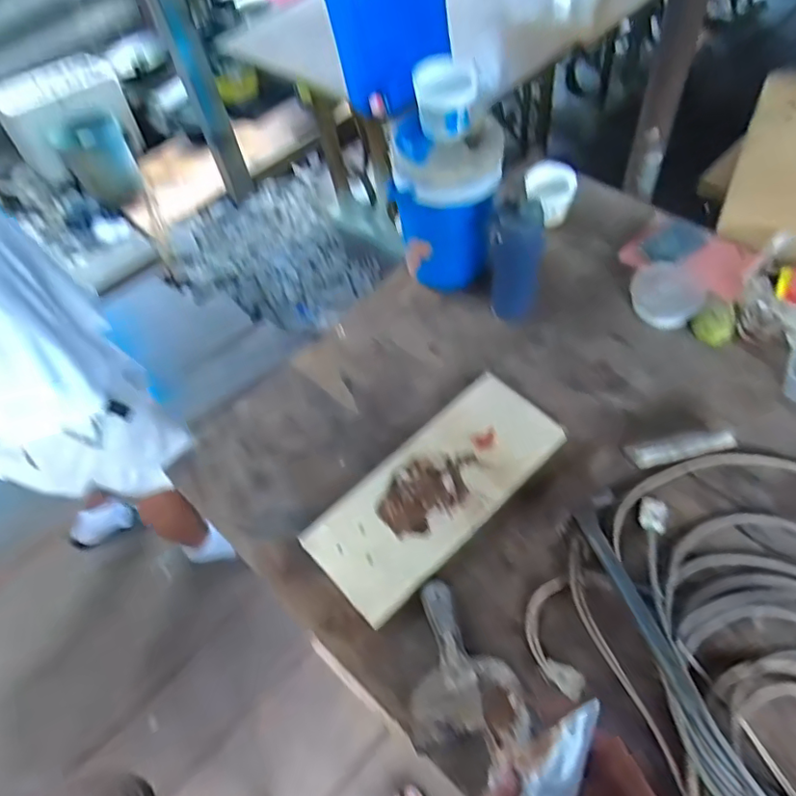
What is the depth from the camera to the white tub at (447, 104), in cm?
82.2
